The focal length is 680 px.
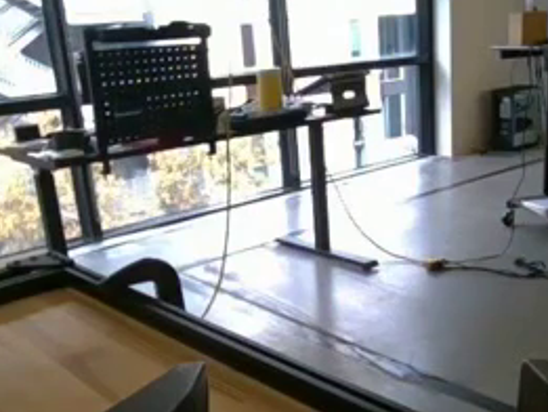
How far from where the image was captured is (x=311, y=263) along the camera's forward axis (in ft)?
10.476

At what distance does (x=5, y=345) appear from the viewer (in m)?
0.615

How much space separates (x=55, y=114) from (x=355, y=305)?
5.518 ft

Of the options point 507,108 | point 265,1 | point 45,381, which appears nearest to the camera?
point 45,381

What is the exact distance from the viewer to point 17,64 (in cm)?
315.9

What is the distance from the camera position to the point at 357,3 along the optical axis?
14.217 feet

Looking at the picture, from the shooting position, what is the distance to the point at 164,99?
239.4 centimetres

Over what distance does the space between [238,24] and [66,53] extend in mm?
986

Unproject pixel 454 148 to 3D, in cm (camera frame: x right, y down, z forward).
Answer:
(126.3, -39.7, 478.1)

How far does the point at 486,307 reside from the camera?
8.296 ft

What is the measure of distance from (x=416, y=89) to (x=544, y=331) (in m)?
2.711

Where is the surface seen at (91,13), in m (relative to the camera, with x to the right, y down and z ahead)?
(-0.859, -0.897, 3.335)

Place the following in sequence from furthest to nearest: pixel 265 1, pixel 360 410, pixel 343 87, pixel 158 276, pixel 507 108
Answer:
pixel 507 108
pixel 265 1
pixel 343 87
pixel 158 276
pixel 360 410

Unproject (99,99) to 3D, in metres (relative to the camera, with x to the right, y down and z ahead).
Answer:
(-0.546, -0.328, 2.198)

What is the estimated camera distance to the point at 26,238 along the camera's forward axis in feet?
10.571

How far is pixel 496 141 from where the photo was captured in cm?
490.2

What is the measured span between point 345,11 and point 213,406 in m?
4.060

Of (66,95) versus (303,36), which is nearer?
(66,95)

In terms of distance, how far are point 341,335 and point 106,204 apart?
1621 mm

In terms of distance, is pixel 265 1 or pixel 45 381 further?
pixel 265 1

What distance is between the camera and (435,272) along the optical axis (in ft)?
9.671

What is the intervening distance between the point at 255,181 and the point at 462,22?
183.8cm

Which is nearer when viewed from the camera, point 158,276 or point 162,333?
point 162,333
